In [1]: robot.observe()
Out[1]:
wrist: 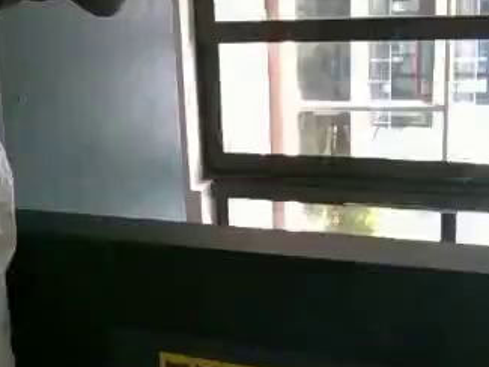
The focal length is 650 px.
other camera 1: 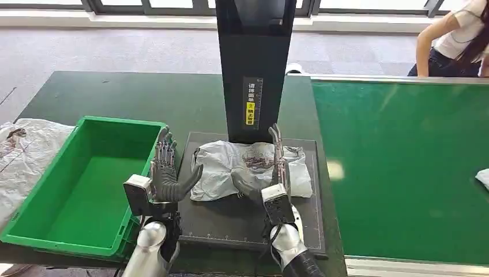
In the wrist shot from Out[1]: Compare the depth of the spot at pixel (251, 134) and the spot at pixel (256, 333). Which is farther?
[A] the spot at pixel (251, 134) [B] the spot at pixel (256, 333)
A
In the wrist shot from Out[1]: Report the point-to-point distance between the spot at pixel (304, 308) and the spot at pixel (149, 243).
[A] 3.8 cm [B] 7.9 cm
B
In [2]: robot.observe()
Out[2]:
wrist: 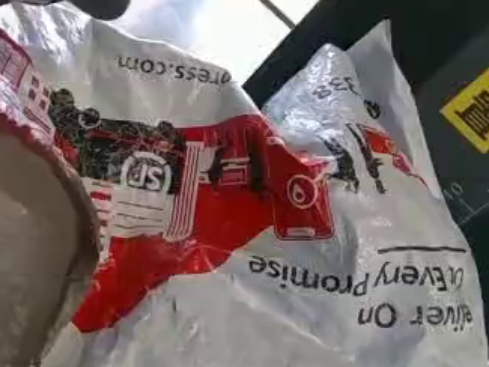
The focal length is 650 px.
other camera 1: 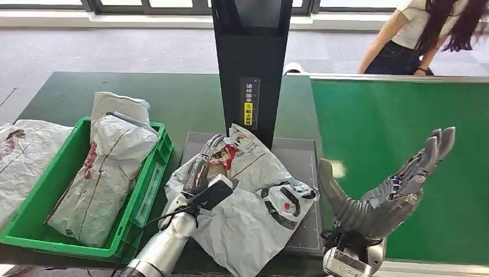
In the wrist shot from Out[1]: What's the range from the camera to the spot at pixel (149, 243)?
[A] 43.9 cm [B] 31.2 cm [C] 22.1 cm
B
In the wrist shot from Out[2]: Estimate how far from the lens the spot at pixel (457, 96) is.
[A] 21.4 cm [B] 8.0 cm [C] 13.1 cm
A
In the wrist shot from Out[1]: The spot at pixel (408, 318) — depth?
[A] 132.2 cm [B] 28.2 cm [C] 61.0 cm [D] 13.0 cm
B
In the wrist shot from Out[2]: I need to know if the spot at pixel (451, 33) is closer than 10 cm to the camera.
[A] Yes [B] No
B
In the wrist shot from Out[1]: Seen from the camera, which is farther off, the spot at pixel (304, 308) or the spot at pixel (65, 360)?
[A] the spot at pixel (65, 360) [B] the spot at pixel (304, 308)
A
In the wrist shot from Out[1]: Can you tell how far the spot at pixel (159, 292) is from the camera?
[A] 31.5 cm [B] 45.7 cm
A
